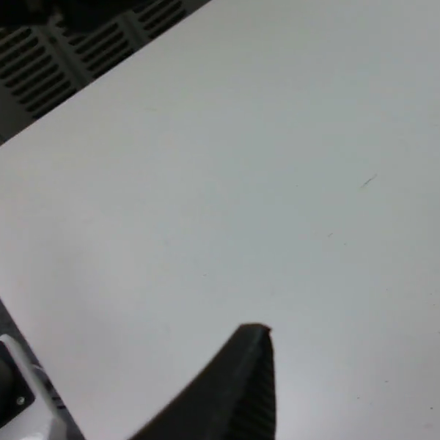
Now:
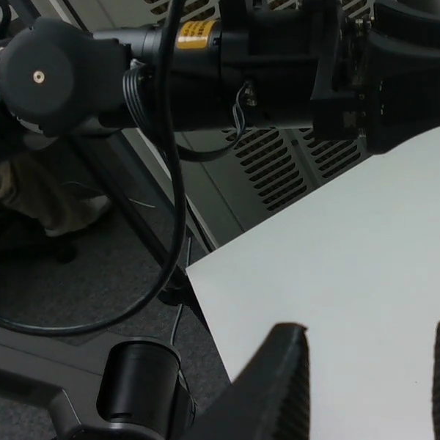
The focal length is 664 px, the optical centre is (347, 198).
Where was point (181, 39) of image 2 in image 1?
moved
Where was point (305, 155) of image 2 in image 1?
[68, 54]
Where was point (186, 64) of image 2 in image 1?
moved
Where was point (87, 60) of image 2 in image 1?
moved
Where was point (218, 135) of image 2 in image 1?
out of view
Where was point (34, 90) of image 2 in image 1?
moved
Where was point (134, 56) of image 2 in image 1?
moved
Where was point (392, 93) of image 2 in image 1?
out of view
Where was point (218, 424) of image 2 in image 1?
on the gripper
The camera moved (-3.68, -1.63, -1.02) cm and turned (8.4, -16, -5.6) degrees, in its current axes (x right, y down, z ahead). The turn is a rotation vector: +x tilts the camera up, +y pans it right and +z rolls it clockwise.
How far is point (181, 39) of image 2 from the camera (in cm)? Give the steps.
In image 1: it moved, so can't triangulate
Depth ≈ 32.7 cm
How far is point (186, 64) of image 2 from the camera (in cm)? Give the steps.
In image 1: it moved, so can't triangulate
Depth ≈ 32.9 cm
